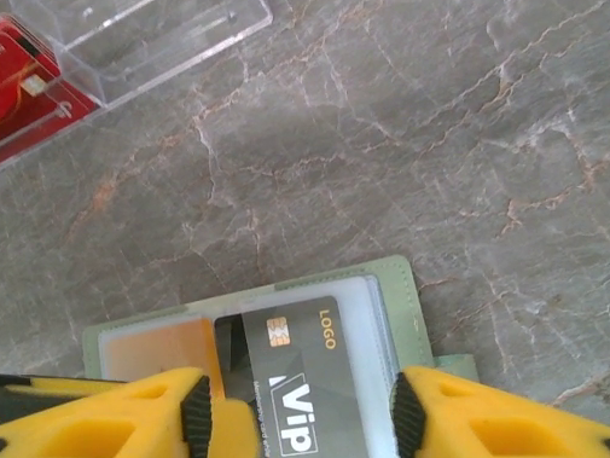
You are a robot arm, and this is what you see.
The holder @ (399,293) and the black VIP card @ (302,395) are 57 mm apart.
Checking the tan-orange card @ (152,349) against pixel (89,403), the farther from the camera turns out to be the tan-orange card @ (152,349).
Of the black VIP card @ (302,395) and pixel (242,112), the more distant from the viewpoint is pixel (242,112).
